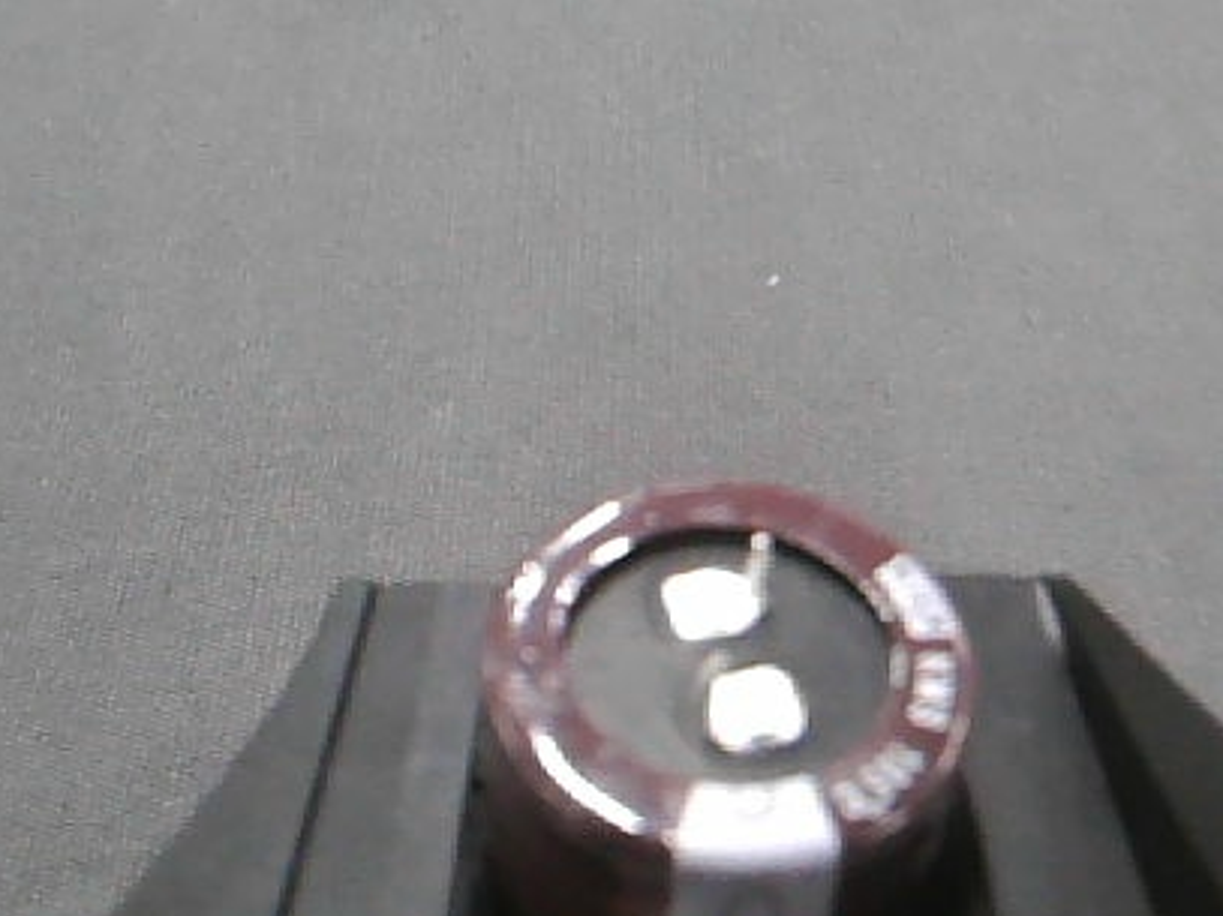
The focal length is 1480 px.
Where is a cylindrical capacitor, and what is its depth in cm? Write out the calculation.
Pixel: (725, 677)
Edge pixels: (485, 768), (954, 768)
Size in the image = 954 - 485 = 469 px
Actual size: about 2.7 cm
Depth = focal length * actual size / size in the image = 1480 * 2.7 / 469 = 8.5 cm
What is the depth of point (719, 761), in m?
0.084
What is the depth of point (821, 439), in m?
0.382
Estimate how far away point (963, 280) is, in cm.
42.1
